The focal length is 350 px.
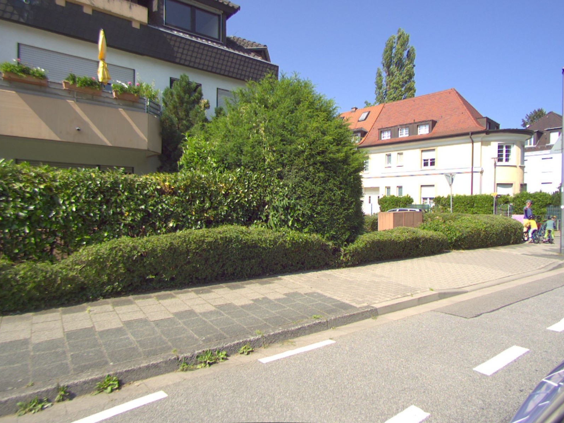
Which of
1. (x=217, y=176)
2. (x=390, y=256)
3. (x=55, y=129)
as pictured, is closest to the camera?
(x=217, y=176)

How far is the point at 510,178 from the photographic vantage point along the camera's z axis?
1100 inches

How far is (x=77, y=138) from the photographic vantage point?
25.9 ft

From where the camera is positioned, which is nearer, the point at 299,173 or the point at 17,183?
the point at 17,183

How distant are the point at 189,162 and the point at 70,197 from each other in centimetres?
316

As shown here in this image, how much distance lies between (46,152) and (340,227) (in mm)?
7776

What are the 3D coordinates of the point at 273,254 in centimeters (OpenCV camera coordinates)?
(-17, 80, 680)

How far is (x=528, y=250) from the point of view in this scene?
11.4m

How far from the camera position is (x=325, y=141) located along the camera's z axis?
8.03m

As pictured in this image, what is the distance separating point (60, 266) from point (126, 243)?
2.92 feet

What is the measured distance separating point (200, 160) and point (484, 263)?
755cm

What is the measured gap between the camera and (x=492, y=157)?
28218 millimetres

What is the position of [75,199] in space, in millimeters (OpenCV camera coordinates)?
(-3284, -179, 5473)

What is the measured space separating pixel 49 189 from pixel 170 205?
190cm

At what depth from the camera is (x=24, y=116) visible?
23.9 feet

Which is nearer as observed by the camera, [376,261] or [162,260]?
[162,260]

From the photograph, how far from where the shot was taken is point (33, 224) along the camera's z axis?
516 cm

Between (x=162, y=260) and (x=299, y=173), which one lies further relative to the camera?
(x=299, y=173)

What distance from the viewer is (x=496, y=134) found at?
92.1 ft

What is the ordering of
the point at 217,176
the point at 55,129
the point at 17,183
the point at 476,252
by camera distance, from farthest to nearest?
the point at 476,252, the point at 55,129, the point at 217,176, the point at 17,183

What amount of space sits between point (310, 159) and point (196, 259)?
325 cm

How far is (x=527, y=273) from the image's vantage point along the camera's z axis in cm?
835

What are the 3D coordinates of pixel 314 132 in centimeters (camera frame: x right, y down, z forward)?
(71, -171, 783)
